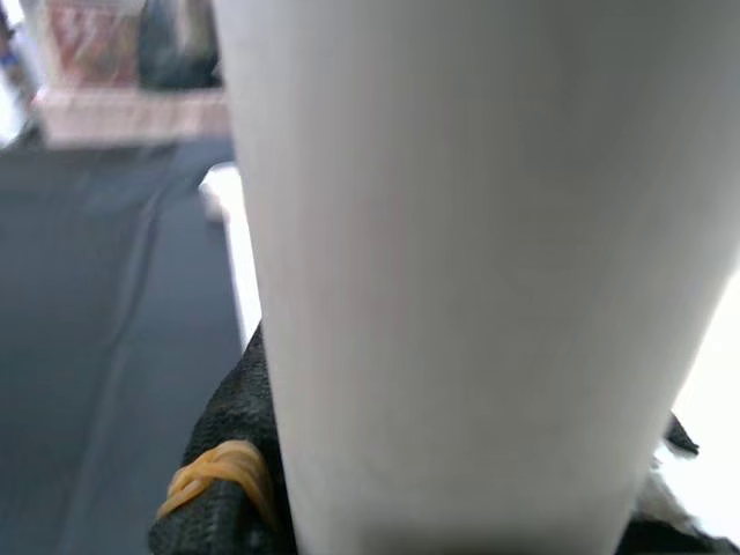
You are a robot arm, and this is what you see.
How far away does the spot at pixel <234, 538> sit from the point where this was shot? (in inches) Estimated at 2.4 in.
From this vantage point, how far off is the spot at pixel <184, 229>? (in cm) Close to 48.5 cm.
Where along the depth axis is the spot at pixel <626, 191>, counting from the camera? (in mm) It's about 43 mm away.
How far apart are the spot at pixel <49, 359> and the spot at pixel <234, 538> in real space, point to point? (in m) It comes to 0.322 m.
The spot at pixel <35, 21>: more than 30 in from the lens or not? Yes
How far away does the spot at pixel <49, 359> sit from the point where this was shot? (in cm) About 31.2 cm from the camera.
